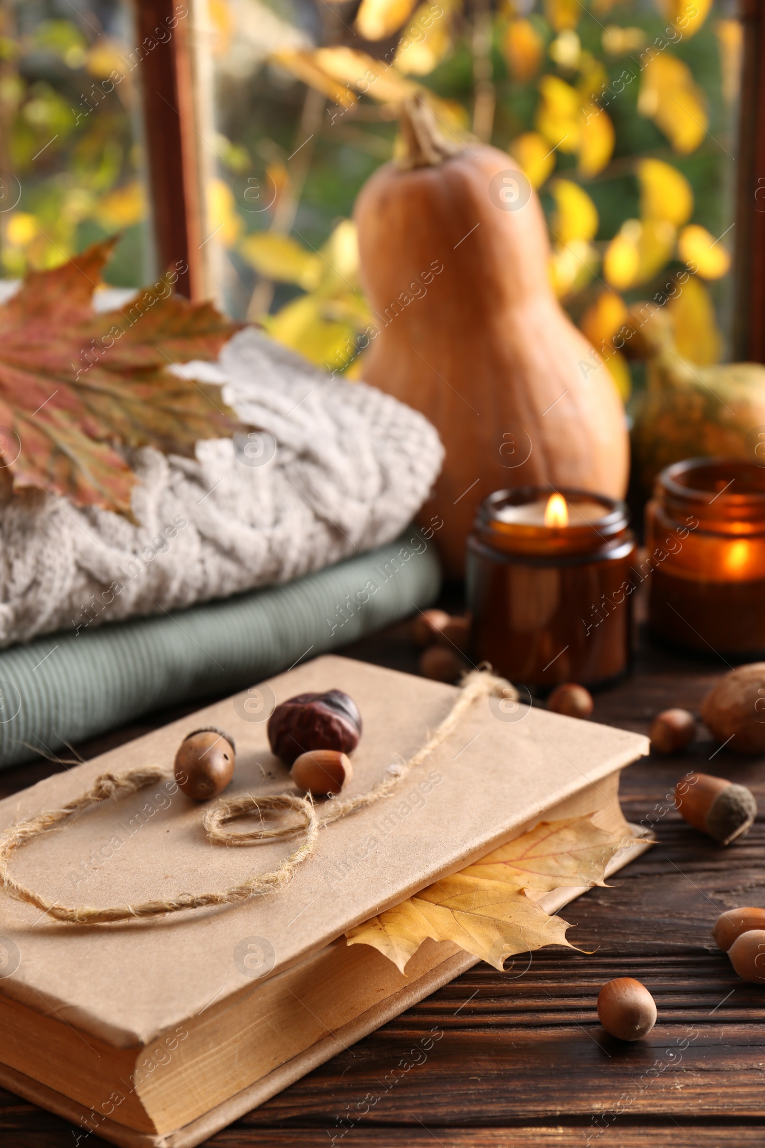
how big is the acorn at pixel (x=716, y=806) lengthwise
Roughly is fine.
1in
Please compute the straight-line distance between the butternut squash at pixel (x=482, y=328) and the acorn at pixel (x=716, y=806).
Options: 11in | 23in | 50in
11in
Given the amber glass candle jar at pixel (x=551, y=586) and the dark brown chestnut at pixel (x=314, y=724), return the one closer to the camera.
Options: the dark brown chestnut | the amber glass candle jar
the dark brown chestnut
